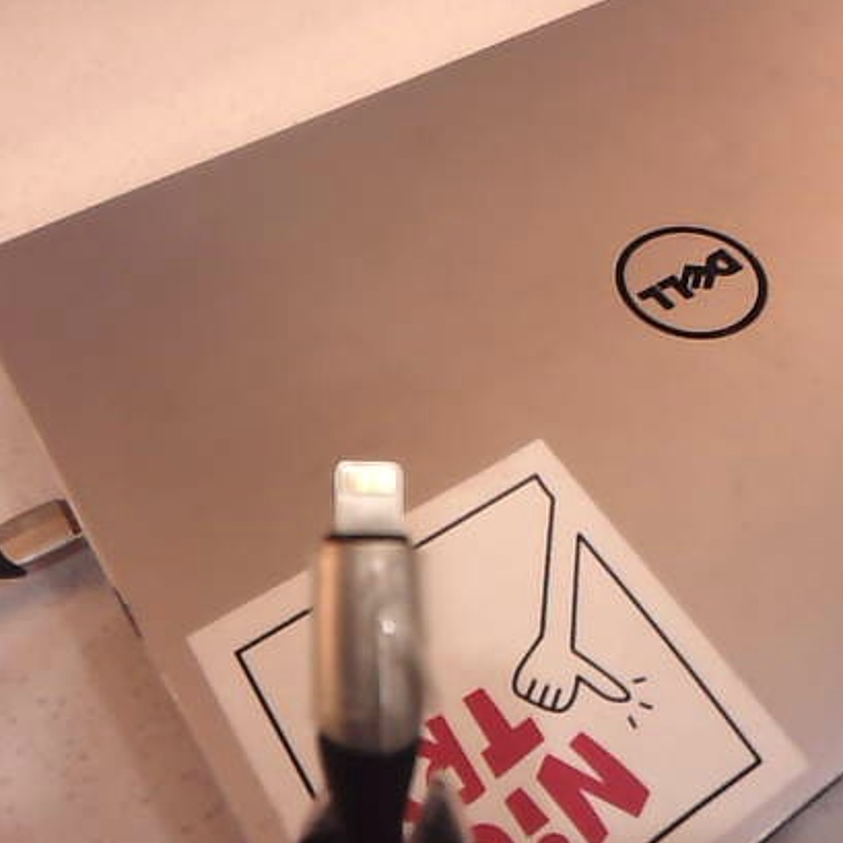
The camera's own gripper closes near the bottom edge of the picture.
the sticker @ (600, 743) left/right from fingers: right 1.3in
gripper advance to level with the sticker @ (600, 743): 2.7in
the laptop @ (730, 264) lateral position vs fingertips: right 3.0in
gripper advance to level with the laptop: 7.2in
